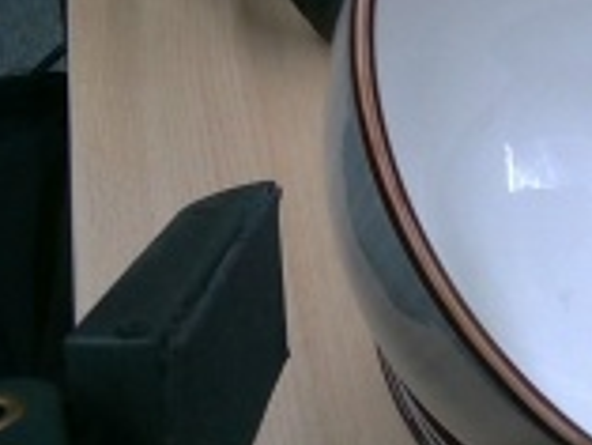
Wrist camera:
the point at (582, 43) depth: 14.8 cm.
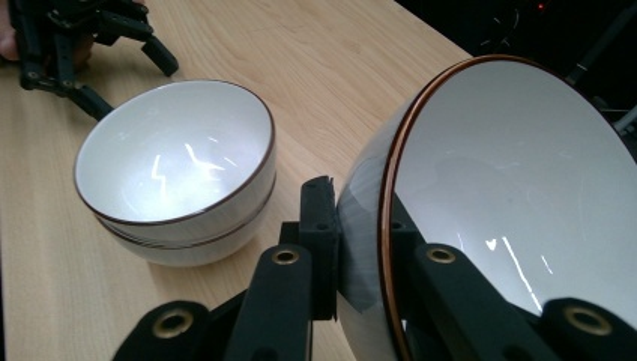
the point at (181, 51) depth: 40.5 cm.
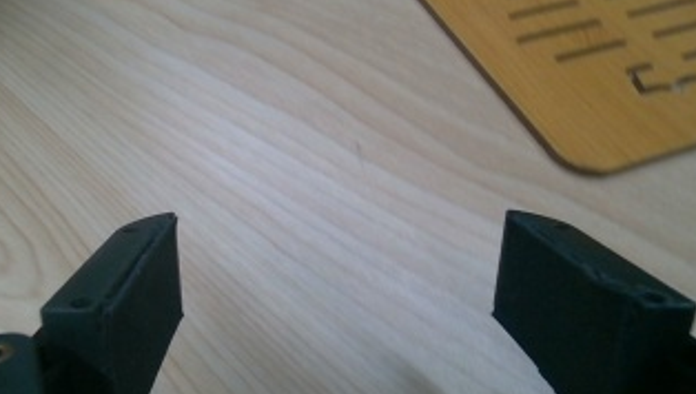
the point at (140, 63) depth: 18.4 cm.
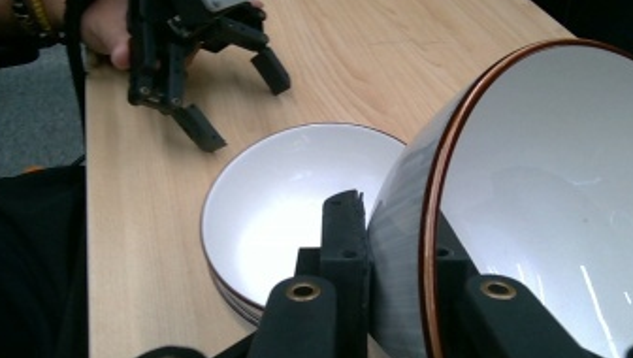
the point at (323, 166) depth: 23.2 cm.
